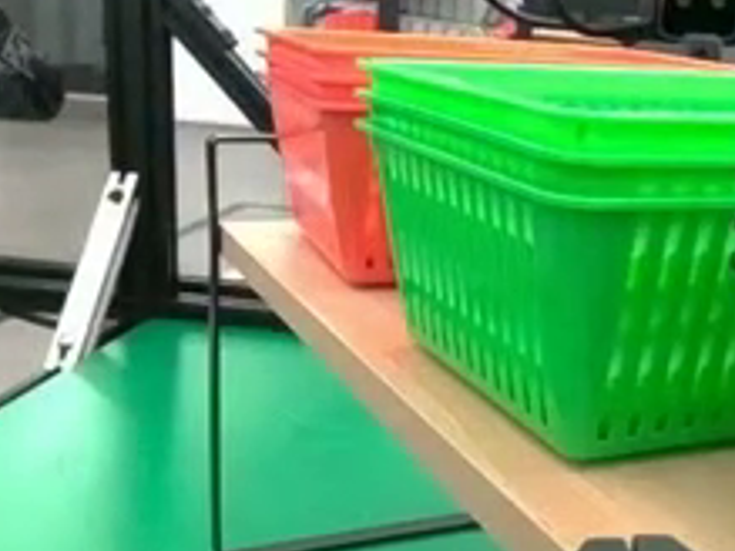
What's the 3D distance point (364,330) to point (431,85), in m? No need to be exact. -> Just about 0.08 m.
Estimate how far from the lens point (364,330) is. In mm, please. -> That's 300 mm.
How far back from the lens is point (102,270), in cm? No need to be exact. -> About 75 cm from the camera.
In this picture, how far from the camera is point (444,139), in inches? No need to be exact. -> Point (444,139) sits about 9 in away.
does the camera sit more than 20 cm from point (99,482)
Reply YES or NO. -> YES
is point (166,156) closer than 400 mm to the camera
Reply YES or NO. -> NO
